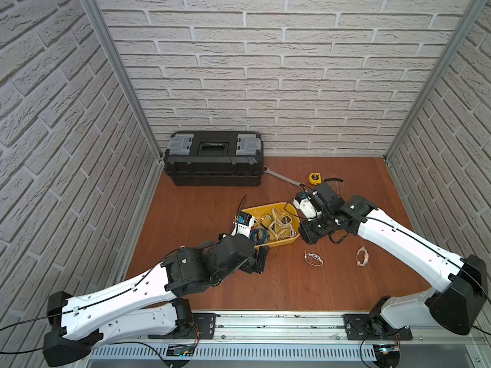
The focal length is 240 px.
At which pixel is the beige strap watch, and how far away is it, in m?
(282, 223), 0.954 m
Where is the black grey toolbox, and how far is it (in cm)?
(202, 158), 97.8 cm
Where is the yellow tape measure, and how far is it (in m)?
(314, 178), 1.110 m
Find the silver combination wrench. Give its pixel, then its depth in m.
(266, 169), 1.162 m
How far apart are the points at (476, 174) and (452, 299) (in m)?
0.537
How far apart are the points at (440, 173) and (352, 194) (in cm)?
33.0
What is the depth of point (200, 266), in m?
0.475
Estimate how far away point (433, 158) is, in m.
0.951
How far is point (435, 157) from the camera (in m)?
0.938
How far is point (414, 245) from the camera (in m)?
0.470
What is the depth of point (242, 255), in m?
0.485
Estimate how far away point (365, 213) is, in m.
0.535
